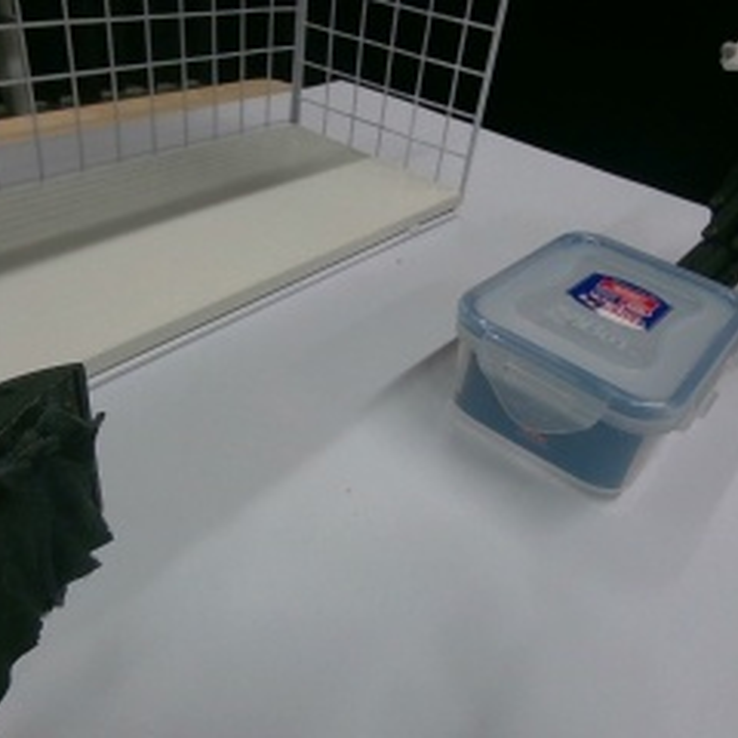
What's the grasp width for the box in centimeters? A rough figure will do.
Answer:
9
